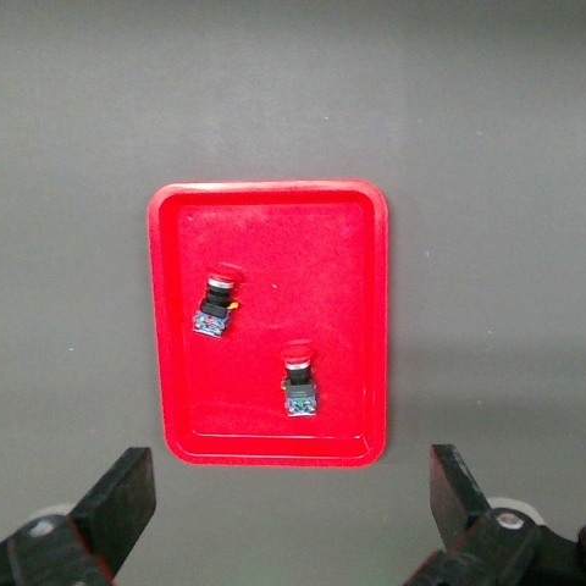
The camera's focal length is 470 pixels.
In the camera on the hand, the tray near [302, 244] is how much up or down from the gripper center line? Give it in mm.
90 mm up
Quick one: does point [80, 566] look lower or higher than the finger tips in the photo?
lower
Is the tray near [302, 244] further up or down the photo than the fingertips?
up
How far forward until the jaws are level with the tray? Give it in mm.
391 mm
